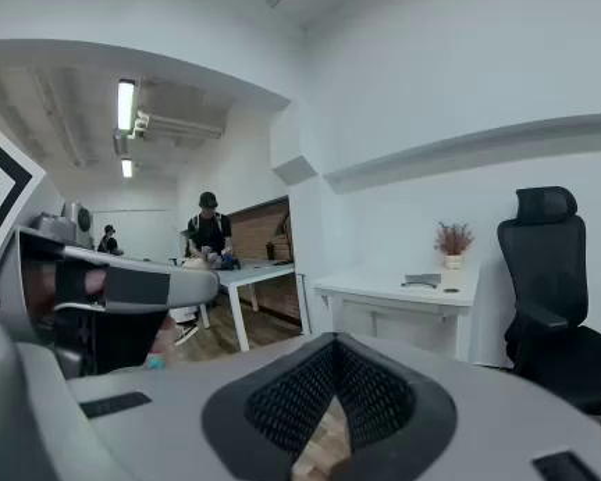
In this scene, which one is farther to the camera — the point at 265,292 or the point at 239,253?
the point at 239,253

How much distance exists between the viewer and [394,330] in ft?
4.524

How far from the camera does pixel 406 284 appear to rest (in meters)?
0.807

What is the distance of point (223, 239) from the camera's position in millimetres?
2402

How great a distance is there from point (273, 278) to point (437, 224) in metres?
1.915

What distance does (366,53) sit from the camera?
115.4cm

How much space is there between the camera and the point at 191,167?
4.624 m

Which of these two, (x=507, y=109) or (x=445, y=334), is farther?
(x=445, y=334)

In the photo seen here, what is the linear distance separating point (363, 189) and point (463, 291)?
3.430 feet

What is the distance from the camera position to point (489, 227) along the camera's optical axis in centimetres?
87.7

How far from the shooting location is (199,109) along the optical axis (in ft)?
9.579

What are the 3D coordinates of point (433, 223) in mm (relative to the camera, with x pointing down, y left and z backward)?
(-104, -816, -1126)

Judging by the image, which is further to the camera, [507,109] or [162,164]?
[162,164]

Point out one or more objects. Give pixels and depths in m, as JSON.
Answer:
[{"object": "white table", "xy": [379, 289], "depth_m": 0.855}]

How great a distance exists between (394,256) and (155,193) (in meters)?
6.157

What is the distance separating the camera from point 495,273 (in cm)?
86.3

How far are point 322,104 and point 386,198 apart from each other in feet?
3.082

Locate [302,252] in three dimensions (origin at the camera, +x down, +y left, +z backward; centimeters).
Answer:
(10.2, -1.6, -180.4)
